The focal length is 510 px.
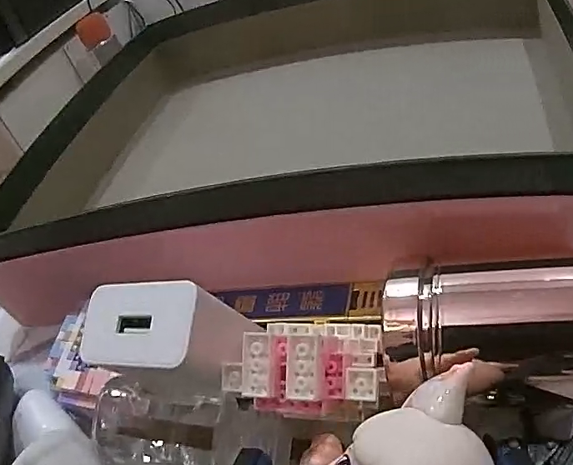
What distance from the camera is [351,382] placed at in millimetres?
122

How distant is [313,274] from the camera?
6.71 inches

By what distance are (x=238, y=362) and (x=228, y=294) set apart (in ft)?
0.158

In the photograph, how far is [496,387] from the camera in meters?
0.114

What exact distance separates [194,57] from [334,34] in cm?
10.8

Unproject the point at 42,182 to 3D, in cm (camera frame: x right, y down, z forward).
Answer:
(-14.1, -3.4, 27.5)

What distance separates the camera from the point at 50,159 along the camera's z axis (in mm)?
281

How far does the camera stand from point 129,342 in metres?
0.131

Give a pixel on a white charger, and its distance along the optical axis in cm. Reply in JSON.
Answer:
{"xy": [149, 326], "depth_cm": 13.3}

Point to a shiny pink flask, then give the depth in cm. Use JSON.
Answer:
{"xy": [500, 322], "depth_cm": 11.4}

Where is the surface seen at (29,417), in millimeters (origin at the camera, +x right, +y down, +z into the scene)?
(-102, 65, 172)

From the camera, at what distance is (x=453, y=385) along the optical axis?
0.340 feet

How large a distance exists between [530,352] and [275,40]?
0.993 feet

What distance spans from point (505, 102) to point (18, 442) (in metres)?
0.268

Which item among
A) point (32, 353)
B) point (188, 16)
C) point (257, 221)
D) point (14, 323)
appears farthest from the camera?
point (188, 16)

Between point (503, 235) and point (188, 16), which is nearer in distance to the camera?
point (503, 235)

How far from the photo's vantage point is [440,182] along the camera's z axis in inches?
5.31

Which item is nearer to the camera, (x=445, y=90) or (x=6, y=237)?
(x=6, y=237)

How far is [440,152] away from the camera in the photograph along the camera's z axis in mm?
224
